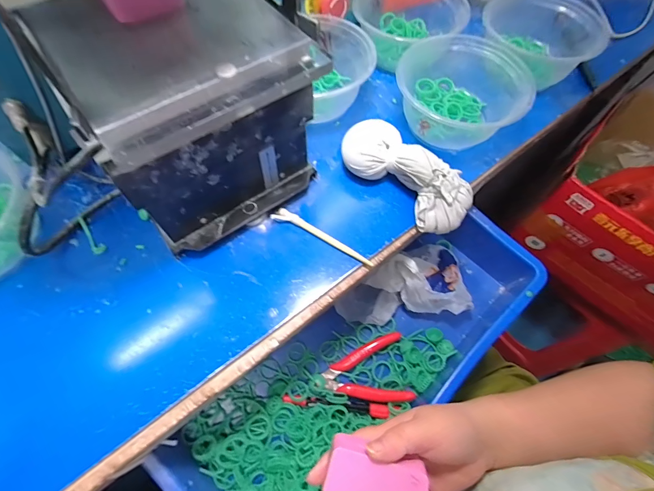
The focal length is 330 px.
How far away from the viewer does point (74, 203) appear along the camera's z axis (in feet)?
1.095

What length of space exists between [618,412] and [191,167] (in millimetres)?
398

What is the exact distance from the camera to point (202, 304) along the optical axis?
0.949 feet

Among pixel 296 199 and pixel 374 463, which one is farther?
pixel 296 199

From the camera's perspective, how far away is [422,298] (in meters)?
0.397

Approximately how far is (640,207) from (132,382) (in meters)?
0.618

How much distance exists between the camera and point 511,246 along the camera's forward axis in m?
0.396

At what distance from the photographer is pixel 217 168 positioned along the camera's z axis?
26.2cm

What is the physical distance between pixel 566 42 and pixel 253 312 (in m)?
0.514

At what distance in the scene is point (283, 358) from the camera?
15.69 inches

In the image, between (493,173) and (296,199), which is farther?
(493,173)

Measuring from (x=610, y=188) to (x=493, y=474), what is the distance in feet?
1.503

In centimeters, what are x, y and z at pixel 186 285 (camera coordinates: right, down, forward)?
(-12.5, 3.6, 29.8)

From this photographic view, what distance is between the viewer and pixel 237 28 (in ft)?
0.703

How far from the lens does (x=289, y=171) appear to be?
1.074 ft

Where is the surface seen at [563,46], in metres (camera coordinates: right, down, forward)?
(0.313, -0.263, 0.441)

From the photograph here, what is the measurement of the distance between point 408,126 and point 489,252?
190mm

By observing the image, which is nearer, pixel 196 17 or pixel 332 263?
pixel 196 17

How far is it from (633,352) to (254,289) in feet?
2.575

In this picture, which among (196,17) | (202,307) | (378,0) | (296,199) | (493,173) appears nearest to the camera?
(196,17)

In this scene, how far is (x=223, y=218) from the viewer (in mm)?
310

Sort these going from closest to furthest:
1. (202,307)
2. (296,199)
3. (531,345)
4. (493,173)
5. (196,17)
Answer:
(196,17)
(202,307)
(296,199)
(493,173)
(531,345)

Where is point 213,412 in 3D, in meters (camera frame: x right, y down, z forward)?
(-0.127, 0.185, 0.371)
